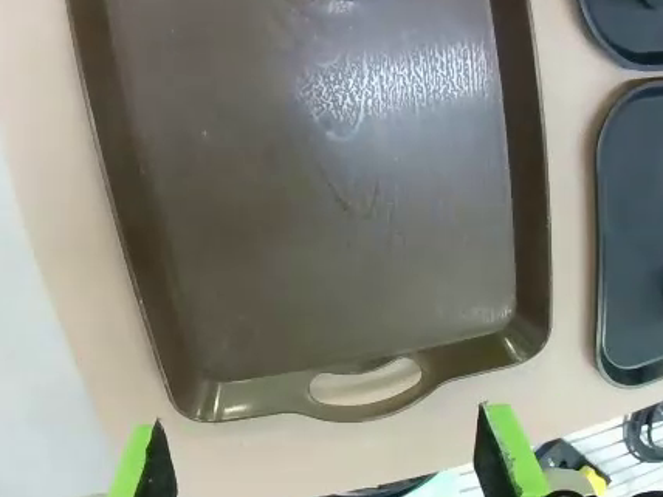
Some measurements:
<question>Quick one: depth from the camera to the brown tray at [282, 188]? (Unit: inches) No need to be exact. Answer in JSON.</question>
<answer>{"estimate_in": 15}</answer>
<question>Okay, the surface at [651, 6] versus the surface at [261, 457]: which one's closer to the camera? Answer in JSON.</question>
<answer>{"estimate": "surface at [651, 6]"}</answer>
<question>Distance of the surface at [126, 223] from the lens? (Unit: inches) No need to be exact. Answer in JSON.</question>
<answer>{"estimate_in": 14}</answer>
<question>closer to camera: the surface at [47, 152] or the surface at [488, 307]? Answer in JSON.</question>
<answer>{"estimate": "surface at [47, 152]"}</answer>
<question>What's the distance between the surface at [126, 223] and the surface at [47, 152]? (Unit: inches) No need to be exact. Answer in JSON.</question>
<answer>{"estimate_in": 3}</answer>
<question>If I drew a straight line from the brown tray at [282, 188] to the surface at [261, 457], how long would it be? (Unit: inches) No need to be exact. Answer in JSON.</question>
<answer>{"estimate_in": 9}</answer>
